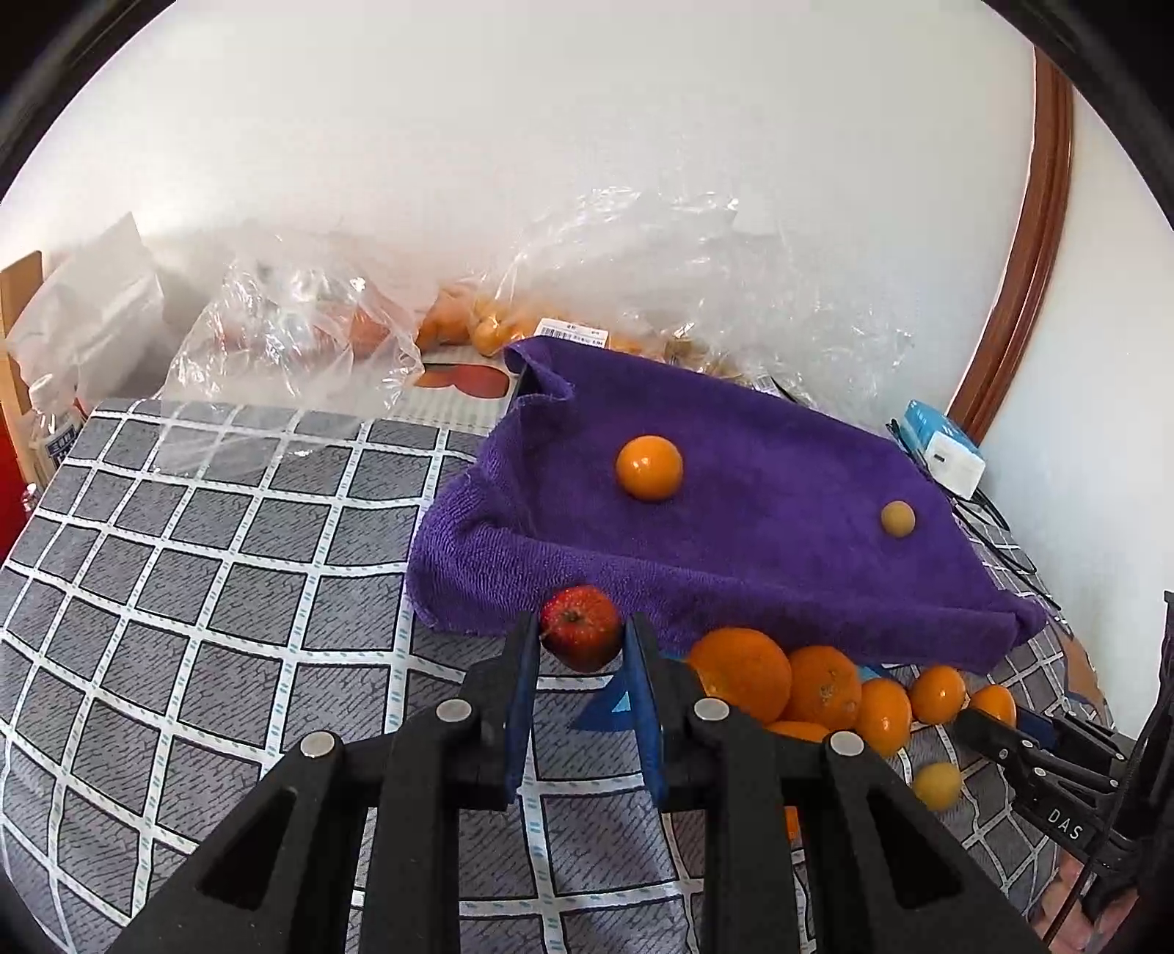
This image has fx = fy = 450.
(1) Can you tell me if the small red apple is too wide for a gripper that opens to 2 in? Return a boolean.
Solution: false
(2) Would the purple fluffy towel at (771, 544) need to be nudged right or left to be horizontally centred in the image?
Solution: left
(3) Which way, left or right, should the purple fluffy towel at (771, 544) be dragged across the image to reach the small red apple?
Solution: left
